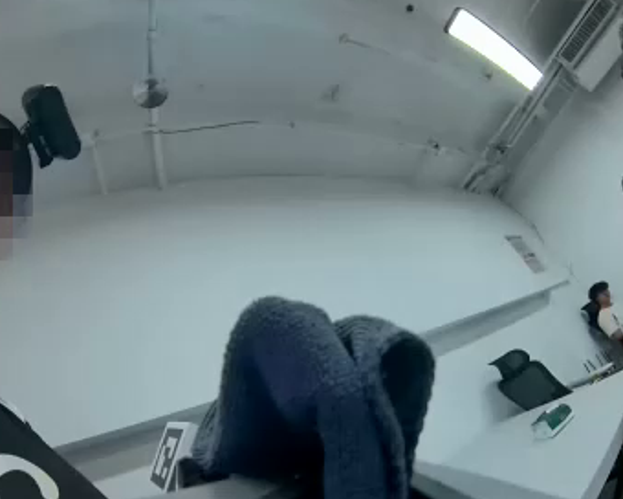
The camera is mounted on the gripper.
Given pixel 541,145 and pixel 517,367, return the one farther from the camera.
Pixel 541,145 lies farther out.
In this picture, how far from the camera is pixel 345,200? (in feet)
Roughly 7.5 feet.
what is distance of pixel 341,237 to the camera
(in feet)
Estimated at 6.4 feet.
